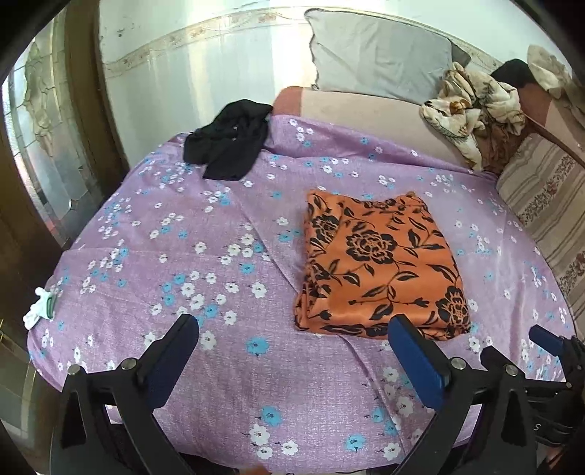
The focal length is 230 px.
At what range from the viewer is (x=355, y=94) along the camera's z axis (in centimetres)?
59.7

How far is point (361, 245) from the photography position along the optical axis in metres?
0.308

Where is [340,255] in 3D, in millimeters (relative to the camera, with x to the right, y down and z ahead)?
(64, 7, 291)

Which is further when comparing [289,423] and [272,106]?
[272,106]

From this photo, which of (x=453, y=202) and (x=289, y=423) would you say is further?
(x=453, y=202)

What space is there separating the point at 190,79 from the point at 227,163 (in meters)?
0.596

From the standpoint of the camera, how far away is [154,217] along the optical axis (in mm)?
441

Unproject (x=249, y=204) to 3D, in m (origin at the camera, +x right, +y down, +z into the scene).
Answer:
(-0.088, -0.095, 0.454)

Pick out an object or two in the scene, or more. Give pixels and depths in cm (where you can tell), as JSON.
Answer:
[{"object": "bare pinkish mattress", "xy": [365, 110], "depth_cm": 56.9}, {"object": "black garment", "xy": [230, 145], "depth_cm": 55.5}, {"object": "grey pillow", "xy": [377, 62]}]

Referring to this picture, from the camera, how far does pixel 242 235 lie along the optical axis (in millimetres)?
391

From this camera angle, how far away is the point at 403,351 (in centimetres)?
8.6

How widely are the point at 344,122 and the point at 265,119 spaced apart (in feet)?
0.814

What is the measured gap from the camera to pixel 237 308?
288 mm

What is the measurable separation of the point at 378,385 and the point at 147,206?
1.958 ft

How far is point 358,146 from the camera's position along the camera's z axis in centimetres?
58.6

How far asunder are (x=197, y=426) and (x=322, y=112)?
755 millimetres

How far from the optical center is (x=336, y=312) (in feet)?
0.720

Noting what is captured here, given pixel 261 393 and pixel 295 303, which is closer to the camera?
pixel 261 393
